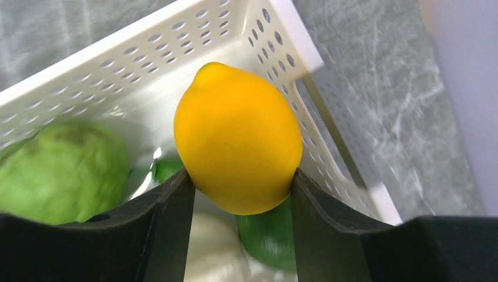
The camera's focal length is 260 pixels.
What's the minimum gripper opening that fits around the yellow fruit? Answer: 6.4 cm.
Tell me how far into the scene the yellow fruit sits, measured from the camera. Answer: 11.2 cm.
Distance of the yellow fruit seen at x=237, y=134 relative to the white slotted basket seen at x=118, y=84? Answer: 10.9 cm.
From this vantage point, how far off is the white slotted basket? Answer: 17.1 cm.
